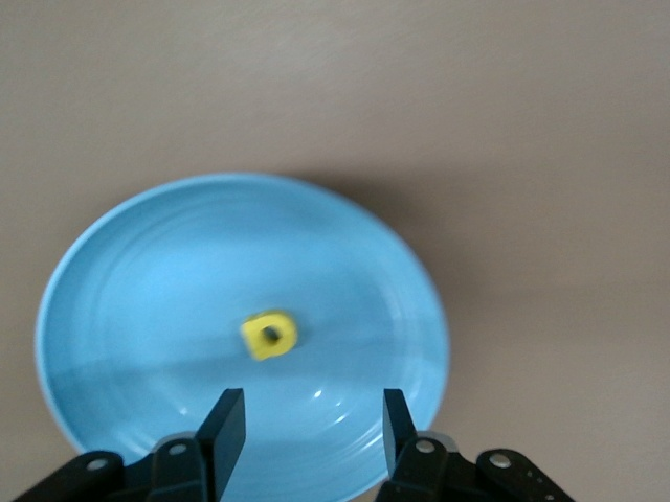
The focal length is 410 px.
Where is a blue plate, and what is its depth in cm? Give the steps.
Position in the image: (157, 293)
Edge pixels: (55, 271), (440, 402)
Size in pixels = sqrt((440 - 55)^2 + (402 - 271)^2) = 407 px
Real size ≈ 19.3 cm
Depth = focal length * real size / size in pixels = 410 * 19.3 / 407 = 19.4 cm
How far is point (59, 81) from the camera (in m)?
0.18
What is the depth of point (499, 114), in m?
0.19
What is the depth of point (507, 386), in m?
0.24
